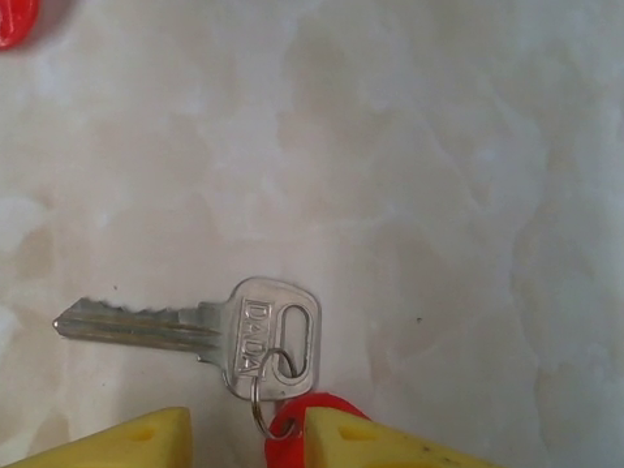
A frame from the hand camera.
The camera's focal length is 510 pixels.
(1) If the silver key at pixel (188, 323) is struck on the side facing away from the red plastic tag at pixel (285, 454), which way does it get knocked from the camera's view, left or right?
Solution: right
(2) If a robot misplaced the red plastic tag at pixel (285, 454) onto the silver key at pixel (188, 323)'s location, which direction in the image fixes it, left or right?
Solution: right
